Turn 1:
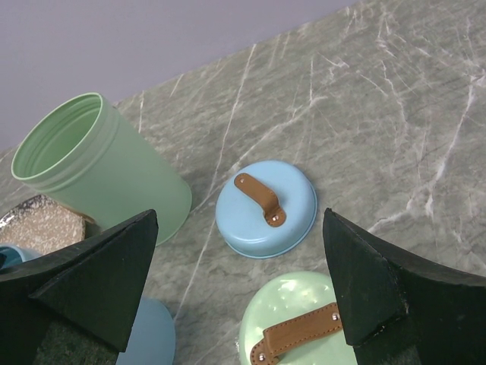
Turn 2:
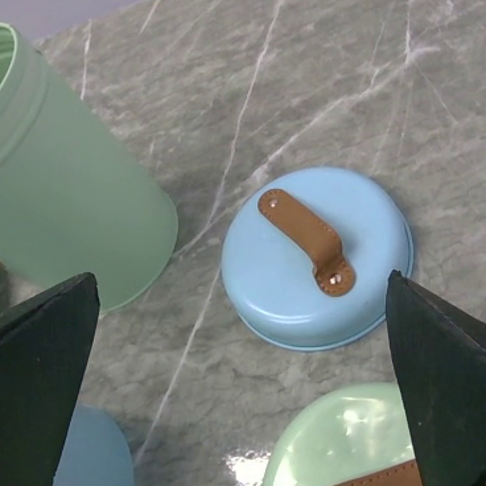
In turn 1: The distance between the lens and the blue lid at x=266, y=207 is 11.1 in.
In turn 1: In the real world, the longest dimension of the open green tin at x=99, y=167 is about 7.3 in.
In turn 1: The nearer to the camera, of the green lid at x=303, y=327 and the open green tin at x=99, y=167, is the green lid.
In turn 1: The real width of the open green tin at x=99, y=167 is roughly 3.9 in.
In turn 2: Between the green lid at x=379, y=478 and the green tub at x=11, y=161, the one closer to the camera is the green lid.
